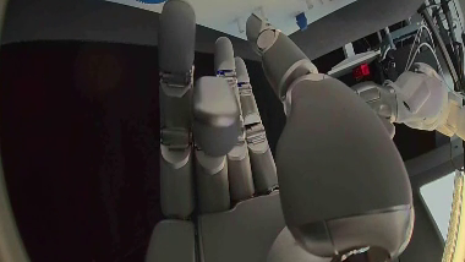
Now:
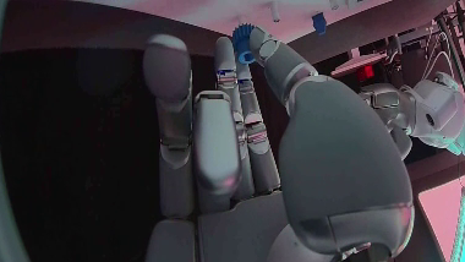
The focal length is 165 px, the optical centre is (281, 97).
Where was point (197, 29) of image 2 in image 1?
[206, 29]
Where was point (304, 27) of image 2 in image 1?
[290, 25]
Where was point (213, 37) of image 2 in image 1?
[217, 36]
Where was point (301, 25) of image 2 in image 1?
[287, 23]
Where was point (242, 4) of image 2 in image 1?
[239, 8]
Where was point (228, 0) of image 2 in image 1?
[229, 6]
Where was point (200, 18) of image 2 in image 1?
[208, 20]
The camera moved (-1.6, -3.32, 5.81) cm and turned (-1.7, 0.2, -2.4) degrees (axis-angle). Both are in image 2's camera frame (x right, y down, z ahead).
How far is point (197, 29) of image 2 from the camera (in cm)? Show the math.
Same point in image 1: (206, 29)
Lens distortion: too large to triangulate
Estimated depth: about 17.9 cm
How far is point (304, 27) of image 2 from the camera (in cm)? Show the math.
Same point in image 1: (290, 25)
Lens distortion: too large to triangulate
Estimated depth: about 27.2 cm
